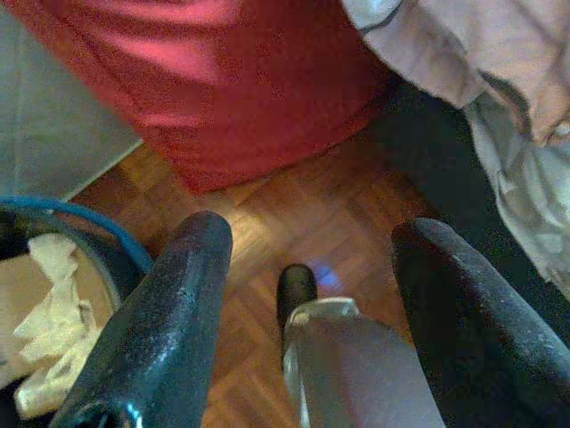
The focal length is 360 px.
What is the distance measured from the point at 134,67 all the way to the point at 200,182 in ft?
0.978

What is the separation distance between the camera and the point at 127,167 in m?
0.659

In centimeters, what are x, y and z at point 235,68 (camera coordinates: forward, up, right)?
(35.6, 14.4, -4.6)

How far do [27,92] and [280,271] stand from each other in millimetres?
442

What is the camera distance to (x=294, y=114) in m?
0.489

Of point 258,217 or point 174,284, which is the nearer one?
point 174,284

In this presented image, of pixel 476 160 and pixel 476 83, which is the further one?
pixel 476 160

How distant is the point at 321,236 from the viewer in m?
0.647

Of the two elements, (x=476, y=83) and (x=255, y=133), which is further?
(x=255, y=133)

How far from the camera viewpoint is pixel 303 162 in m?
0.660

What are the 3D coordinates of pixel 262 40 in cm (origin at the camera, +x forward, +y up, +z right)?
(34.4, 16.6, -1.9)

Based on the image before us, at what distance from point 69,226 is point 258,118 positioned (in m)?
0.247

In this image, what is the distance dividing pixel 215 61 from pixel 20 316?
435 mm

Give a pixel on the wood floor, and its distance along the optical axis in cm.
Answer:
[266,204], 65.4 cm

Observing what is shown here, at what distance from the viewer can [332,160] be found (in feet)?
2.165

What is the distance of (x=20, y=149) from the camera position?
47.3cm

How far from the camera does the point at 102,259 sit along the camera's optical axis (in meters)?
0.363

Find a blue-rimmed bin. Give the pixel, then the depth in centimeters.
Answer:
(62, 268), 48.5 centimeters

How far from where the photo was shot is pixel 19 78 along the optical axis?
1.291ft
